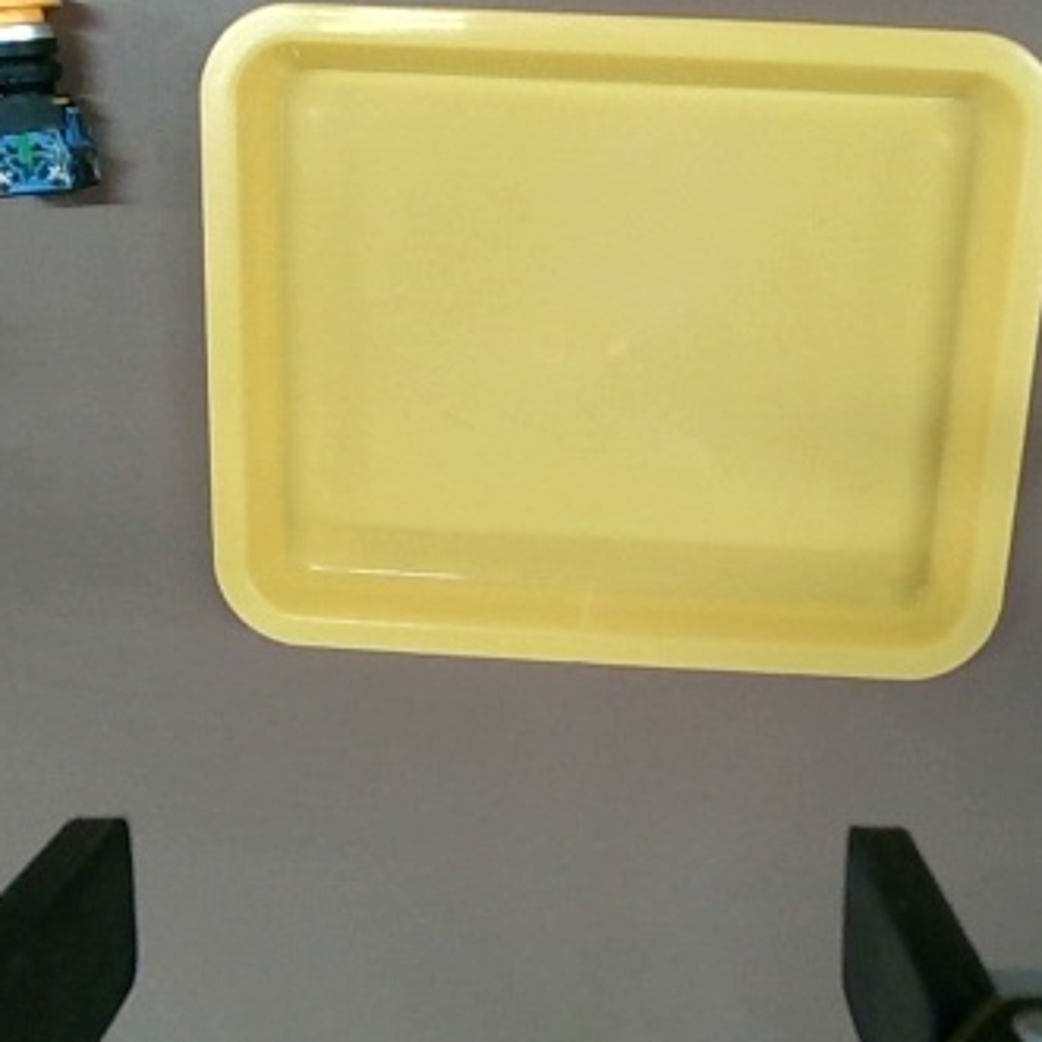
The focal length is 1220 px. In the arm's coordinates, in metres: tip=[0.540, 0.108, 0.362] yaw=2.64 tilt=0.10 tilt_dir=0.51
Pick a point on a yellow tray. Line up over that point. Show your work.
Yellow tray: pixel (628, 332)
Spot straight below the gripper: (597, 378)
Offset right in the image ≈ 0.014 m
Offset up in the image ≈ 0.020 m
Image right, in the arm's axes = (cos(yaw), sin(yaw)) = (cos(2.64), sin(2.64)) = (-0.877, 0.481)
Image up, in the arm's axes = (-sin(yaw), cos(yaw)) = (-0.481, -0.877)
Move = offset right · image right + offset up · image up = 0.014 · (-0.877, 0.481) + 0.020 · (-0.481, -0.877) = (-0.022, -0.011) m
Goal = tip + move = (0.540, 0.108) + (-0.022, -0.011) = (0.518, 0.097) m
Length of the move = √((-0.022)² + (-0.011)²) = 0.025 m
Already lined up (within 0.02 m)? 0.025 ≥ 0.02, so no
